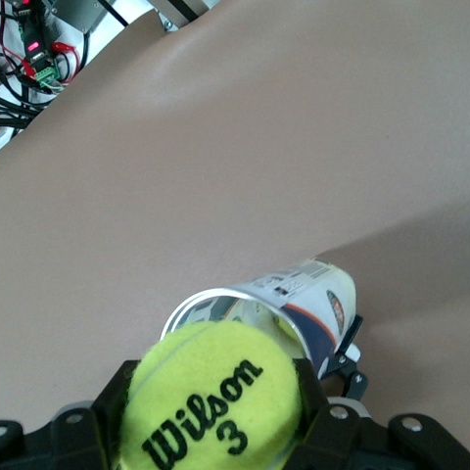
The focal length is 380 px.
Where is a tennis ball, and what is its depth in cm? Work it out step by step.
Pixel: (214, 397)
Endpoints: (127, 395), (299, 395)
Size in pixels = 299 - 127 = 172 px
Actual size ≈ 5.9 cm
Depth = focal length × actual size / size in pixels = 380 × 5.9 / 172 = 13.0 cm
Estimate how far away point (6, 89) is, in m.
0.518
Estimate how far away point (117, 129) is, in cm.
44.5
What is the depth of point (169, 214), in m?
0.423
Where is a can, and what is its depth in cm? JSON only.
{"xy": [302, 304], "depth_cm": 18.7}
